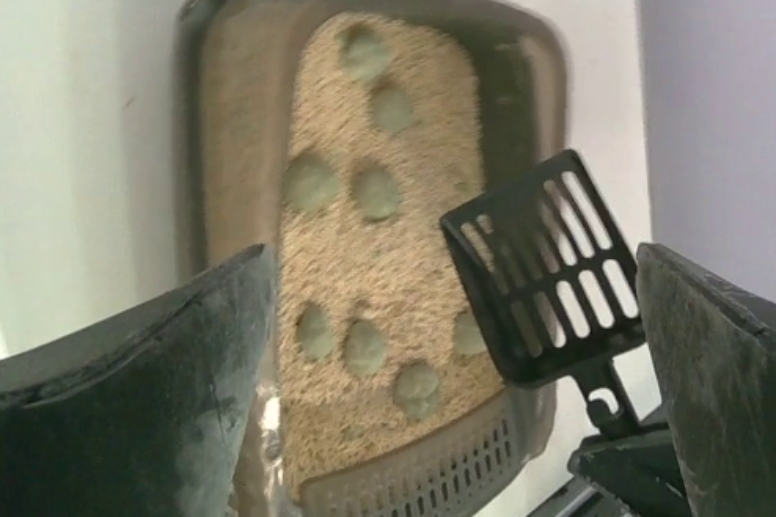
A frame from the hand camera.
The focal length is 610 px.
Q1. Which one's closer to my fingers, the litter box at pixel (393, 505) or the black slotted scoop? Reply in plain English.
A1. Between the litter box and the black slotted scoop, the closer to the fingers is the black slotted scoop.

